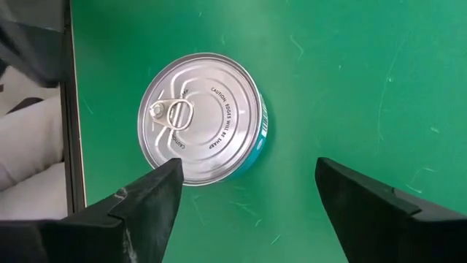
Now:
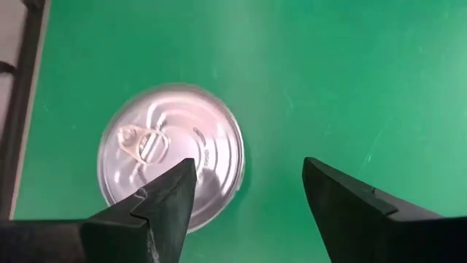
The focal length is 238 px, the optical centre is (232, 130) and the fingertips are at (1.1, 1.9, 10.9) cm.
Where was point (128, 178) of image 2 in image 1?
[165, 144]
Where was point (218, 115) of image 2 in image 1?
[234, 75]
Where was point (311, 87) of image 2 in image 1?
[316, 27]
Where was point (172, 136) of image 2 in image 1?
[195, 101]
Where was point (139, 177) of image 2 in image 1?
[174, 141]
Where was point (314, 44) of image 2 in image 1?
out of view
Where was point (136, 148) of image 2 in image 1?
[167, 118]
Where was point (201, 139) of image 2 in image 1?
[222, 98]
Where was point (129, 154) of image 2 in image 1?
[162, 124]
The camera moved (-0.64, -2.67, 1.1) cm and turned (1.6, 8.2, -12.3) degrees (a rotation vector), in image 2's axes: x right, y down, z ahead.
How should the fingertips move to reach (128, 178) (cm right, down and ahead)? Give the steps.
Match in image 1: (165, 144)
Lens distortion: small
With the camera's turn undone = (165, 144) rotated by (-1.6, -8.2, 12.3) degrees = (124, 132)
Disparity in y = 132 - 178 = -46 px
Pixels from centre = 132 - 130 = 2 px
Depth = (focal length * move down - pixels from centre * move ahead) / disparity = (238 * (-2.67) - 2 * 1.1) / (-46) = (-635.46 - 2.2) / (-46) = -637.66 / (-46) = 13.9 cm
Right of the camera = (x - centre x) * depth / focal length = (128 - 232) * 13.9 / 238 = -6.1 cm
Down from the camera = (y - centre y) * depth / focal length = (178 - 130) * 13.9 / 238 = 2.8 cm
From the fingertips = (right, down, depth) - fingertips = (-6.1, 2.8, 13.9) - (1.1, 1.9, 10.9) = (-7.2, 0.9, 3.0) cm
If I closed now, would that point be between the fingertips? no
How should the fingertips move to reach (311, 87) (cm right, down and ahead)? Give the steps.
Match in image 1: (316, 27)
Lens distortion: small
With the camera's turn undone = (316, 27) rotated by (-1.6, -8.2, 12.3) degrees = (297, 55)
Disparity in y = 55 - 87 = -32 px
Pixels from centre = 55 - 130 = -75 px
Depth = (focal length * move down - pixels from centre * move ahead) / disparity = (238 * (-2.67) - (-75) * 1.1) / (-32) = (-635.46 - (-82.5)) / (-32) = -552.96 / (-32) = 17.3 cm
Right of the camera = (x - centre x) * depth / focal length = (311 - 232) * 17.3 / 238 = 5.7 cm
Down from the camera = (y - centre y) * depth / focal length = (87 - 130) * 17.3 / 238 = -3.1 cm
From the fingertips = (right, down, depth) - fingertips = (5.7, -3.1, 17.3) - (1.1, 1.9, 10.9) = (4.6, -5.0, 6.4) cm
If I closed now, would that point be between the fingertips? no
